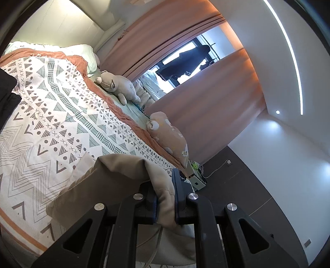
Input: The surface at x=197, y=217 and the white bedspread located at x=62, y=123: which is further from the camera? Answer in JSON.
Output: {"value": "white bedspread located at x=62, y=123"}
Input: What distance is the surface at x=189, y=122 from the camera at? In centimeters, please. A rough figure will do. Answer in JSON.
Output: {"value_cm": 171}
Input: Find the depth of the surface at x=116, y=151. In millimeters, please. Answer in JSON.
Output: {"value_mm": 608}
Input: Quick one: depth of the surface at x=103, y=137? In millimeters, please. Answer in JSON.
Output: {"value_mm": 583}
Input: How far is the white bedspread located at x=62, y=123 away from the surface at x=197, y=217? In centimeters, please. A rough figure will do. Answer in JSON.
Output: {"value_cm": 53}
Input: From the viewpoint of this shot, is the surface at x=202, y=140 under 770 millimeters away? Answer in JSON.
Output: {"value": false}
